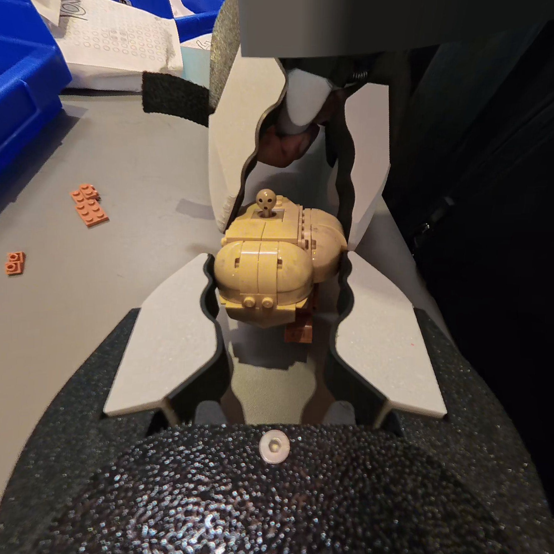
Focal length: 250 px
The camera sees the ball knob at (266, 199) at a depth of 11.7 centimetres.
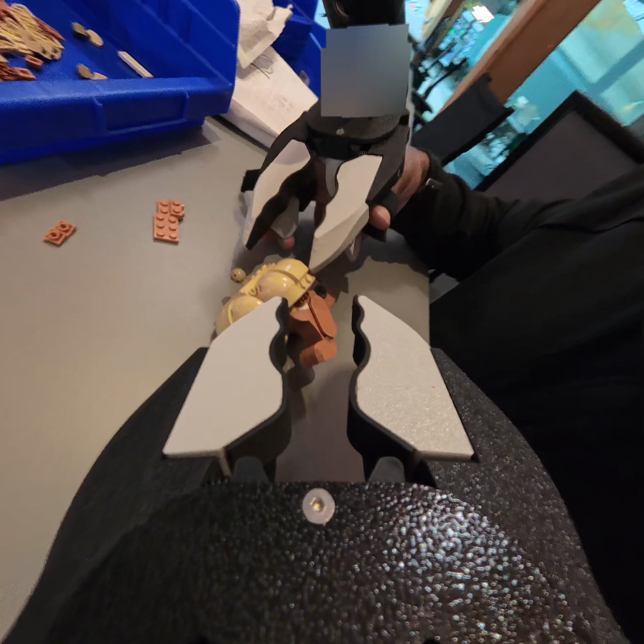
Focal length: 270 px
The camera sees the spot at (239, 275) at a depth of 21.5 centimetres.
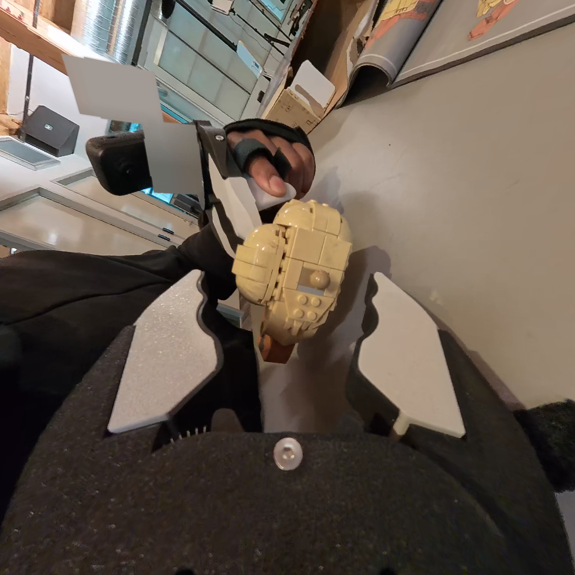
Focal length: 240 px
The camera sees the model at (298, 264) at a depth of 12.7 centimetres.
